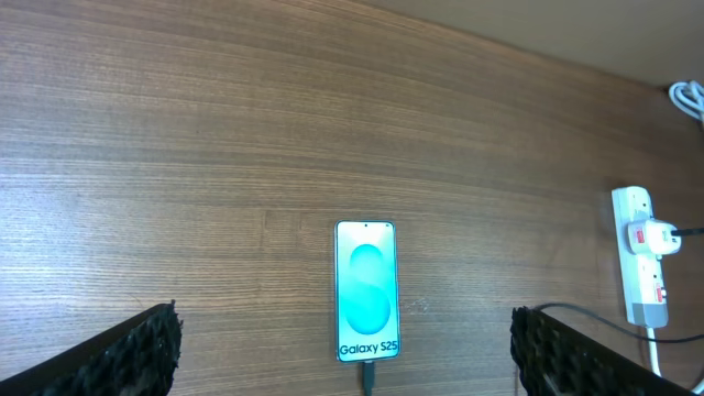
<question>Taking x as the pixel column, increasing rightward, which object would argmax over x return: the phone at column 365, row 238 or the white plug at column 651, row 238?</question>
<answer>the white plug</answer>
<question>A gripper sweeps horizontally across the image from the left edge to the right edge. Which does it pass first, the white plug at column 651, row 238 or the phone at column 365, row 238?</question>
<answer>the phone</answer>
